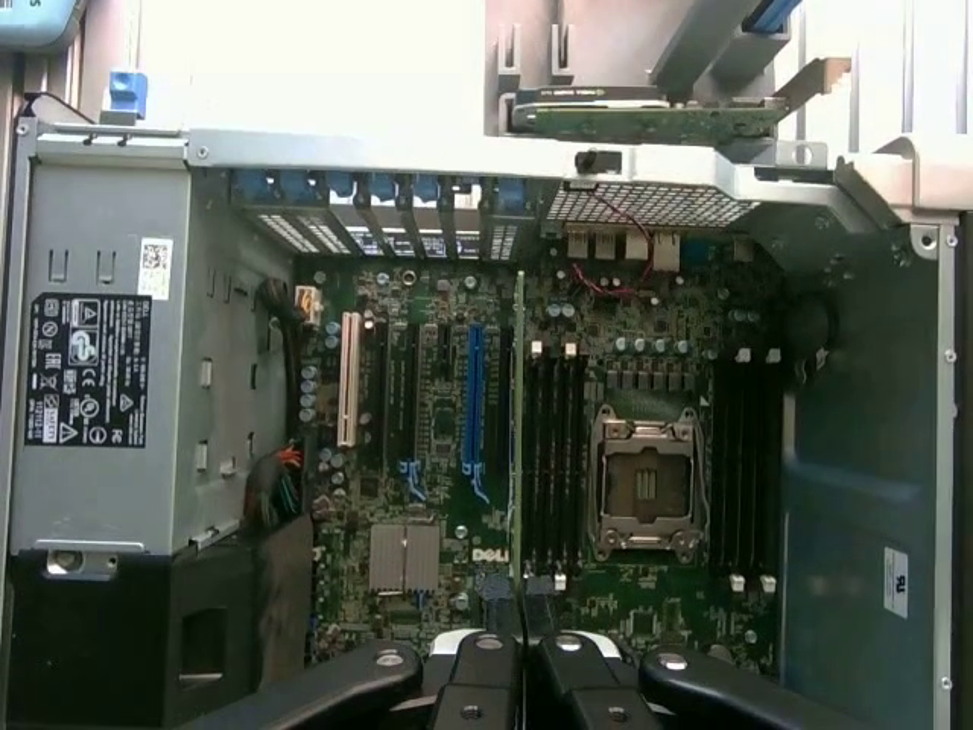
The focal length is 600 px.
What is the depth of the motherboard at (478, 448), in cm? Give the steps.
Actual span ≈ 30.7 cm
Opposite edges: (302, 444), (772, 455)
Apparent span = sqrt((772 - 302)^2 + (455 - 444)^2) = 470 px
Depth = focal length * actual span / apparent span = 600 * 30.7 / 470 = 39.2 cm
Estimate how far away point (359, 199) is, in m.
0.290
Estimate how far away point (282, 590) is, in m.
0.311
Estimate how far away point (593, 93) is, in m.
0.344
